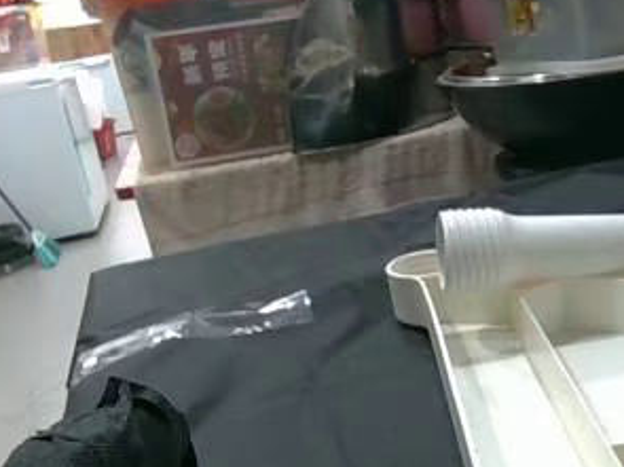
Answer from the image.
- What is the depth value of point (269, 229)?
- about 1282 mm
- Tell me which of point (356, 290) and point (273, 68) is more distant from the lens.
- point (273, 68)
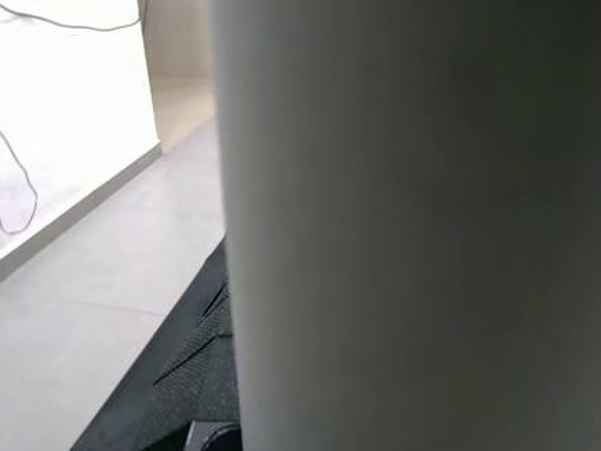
- What is the depth value of the leg at (481, 203)?
- about 50 mm
- Tell me which of point (208, 447) and point (538, 313) is more distant from the lens.
- point (208, 447)
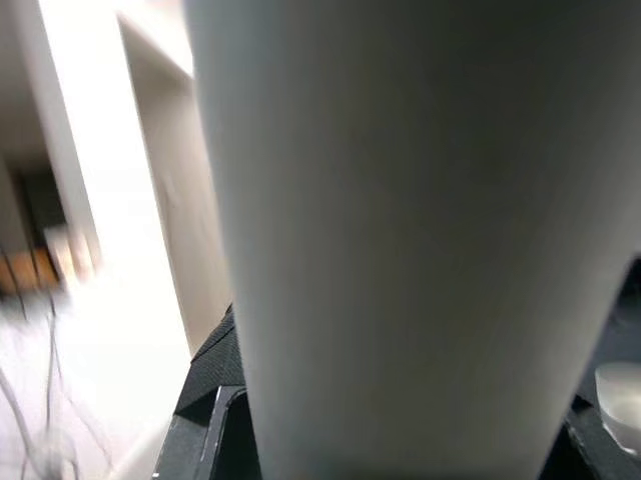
- What is the depth value of the leg at (401, 220)?
- about 48 mm
